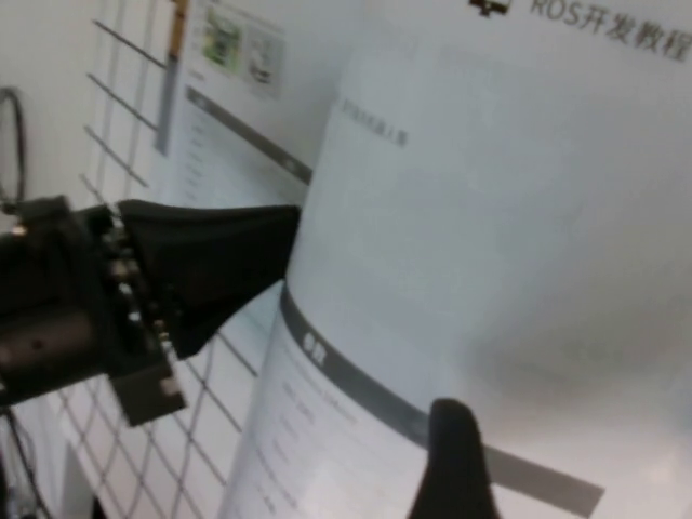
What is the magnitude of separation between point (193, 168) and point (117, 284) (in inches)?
6.07

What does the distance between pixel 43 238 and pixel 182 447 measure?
9.37 inches

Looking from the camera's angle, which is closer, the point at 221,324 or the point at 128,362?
the point at 128,362

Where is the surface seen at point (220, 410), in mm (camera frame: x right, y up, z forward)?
(-74, -82, 394)

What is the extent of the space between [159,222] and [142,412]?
0.077 meters

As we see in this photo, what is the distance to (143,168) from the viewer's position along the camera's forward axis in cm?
46.7

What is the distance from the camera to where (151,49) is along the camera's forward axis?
0.440m

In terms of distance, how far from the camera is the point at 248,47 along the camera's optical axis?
30.9cm

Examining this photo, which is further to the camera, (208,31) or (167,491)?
(167,491)

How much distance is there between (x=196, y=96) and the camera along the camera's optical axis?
1.197 feet

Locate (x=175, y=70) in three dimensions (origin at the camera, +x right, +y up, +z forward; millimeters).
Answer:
(-104, 126, 409)

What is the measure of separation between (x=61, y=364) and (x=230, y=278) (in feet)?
0.221

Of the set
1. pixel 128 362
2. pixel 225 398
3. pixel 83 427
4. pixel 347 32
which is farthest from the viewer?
pixel 83 427

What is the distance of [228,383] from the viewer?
15.09 inches

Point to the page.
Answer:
[487, 239]

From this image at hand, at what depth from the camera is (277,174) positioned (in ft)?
0.966

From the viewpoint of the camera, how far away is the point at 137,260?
24.2 cm

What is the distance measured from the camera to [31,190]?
677 millimetres
